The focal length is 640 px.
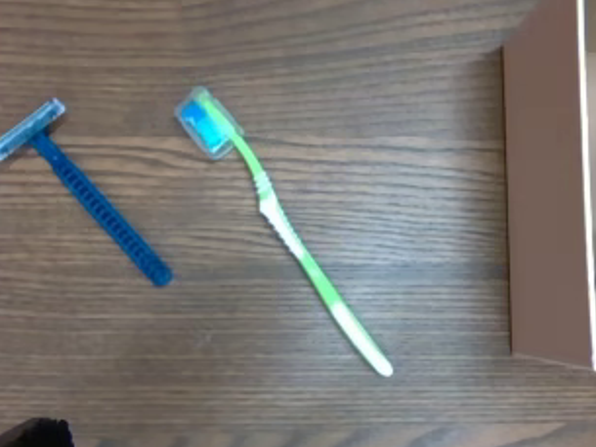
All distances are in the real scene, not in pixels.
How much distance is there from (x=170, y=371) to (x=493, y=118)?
232 millimetres

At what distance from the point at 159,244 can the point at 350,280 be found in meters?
0.106

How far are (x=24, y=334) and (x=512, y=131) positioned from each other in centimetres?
28.6

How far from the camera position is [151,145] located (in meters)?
0.362

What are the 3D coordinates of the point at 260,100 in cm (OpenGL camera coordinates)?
(-2.0, 7.0, -36.7)

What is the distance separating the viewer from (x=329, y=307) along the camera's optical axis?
34.9 cm

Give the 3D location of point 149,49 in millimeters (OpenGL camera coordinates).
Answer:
(-82, 98, -370)

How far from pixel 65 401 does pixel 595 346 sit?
0.263 meters

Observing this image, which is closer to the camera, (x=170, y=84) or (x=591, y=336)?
(x=591, y=336)

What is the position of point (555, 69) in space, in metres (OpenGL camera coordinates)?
(0.123, 0.074, -0.292)

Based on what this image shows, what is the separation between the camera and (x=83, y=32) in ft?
1.218

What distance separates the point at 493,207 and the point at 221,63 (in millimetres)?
177

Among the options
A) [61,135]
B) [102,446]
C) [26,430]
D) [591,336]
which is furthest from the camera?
[61,135]

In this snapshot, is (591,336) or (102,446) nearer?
(591,336)

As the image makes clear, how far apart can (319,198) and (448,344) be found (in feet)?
0.360

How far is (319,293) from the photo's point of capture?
0.348 m

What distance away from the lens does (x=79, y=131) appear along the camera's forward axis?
363mm

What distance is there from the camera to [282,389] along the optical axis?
1.131 ft

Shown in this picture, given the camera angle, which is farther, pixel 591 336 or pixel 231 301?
pixel 231 301

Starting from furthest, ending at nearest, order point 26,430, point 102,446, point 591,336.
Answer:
point 102,446, point 591,336, point 26,430

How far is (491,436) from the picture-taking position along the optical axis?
0.342 meters

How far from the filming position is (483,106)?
1.207ft

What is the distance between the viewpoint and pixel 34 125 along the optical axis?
0.347m
